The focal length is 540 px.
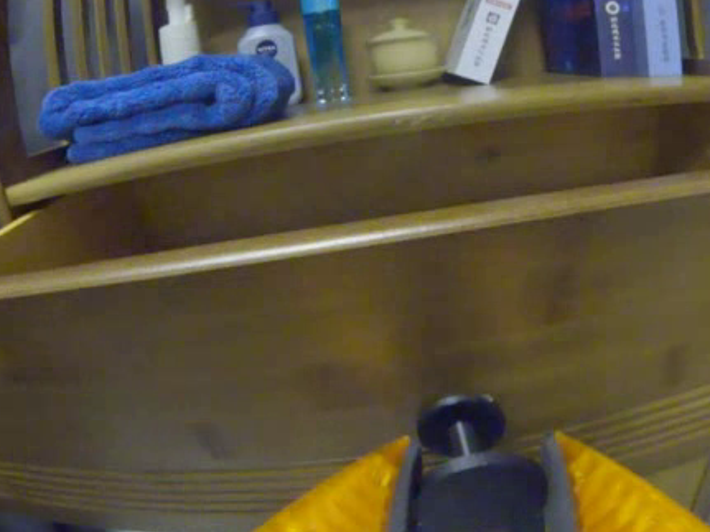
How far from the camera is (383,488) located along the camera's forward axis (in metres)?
0.122

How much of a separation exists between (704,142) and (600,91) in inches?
5.22

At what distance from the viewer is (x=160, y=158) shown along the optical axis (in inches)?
12.10

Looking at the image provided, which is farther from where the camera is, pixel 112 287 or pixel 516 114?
pixel 516 114

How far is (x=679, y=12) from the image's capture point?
35.1 cm

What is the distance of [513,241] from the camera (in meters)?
0.135

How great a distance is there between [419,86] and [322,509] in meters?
0.492

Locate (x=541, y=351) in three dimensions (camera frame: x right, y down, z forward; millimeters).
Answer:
(54, 30, 150)

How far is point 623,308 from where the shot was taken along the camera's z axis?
0.472ft

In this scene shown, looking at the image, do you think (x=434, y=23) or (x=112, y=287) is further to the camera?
(x=434, y=23)

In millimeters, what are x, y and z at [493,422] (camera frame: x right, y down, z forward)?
(40, 55, 154)

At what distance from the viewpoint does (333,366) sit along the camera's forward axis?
6.06 inches

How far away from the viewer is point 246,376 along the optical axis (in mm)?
156

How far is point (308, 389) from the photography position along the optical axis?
0.518 feet

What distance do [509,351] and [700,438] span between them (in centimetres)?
10.1

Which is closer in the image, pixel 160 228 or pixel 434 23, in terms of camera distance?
pixel 160 228

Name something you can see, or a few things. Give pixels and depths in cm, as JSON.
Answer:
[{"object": "wooden drawer", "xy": [409, 305], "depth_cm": 14.5}, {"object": "folded blue towel", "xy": [165, 104], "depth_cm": 33.9}, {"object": "countertop", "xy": [409, 111], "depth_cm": 29.0}, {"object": "pump bottle", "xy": [178, 22], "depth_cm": 51.0}]

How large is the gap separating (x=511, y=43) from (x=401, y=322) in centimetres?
54.9
